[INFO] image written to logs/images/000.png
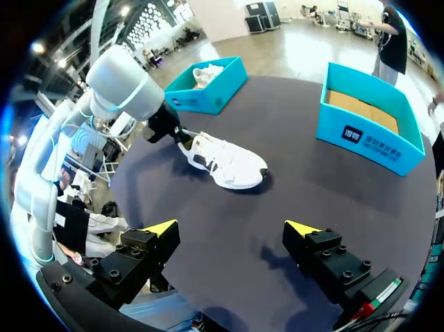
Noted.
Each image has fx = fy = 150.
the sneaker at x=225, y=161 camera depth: 0.38 m
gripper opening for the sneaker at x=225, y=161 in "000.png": 0.11 m
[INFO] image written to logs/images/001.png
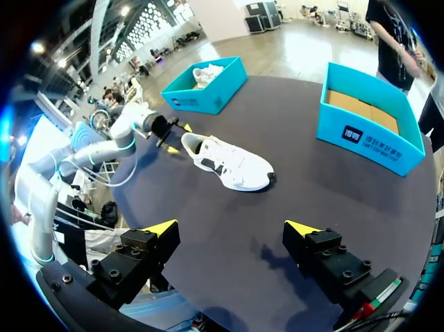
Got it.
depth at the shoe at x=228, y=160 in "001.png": 0.38 m
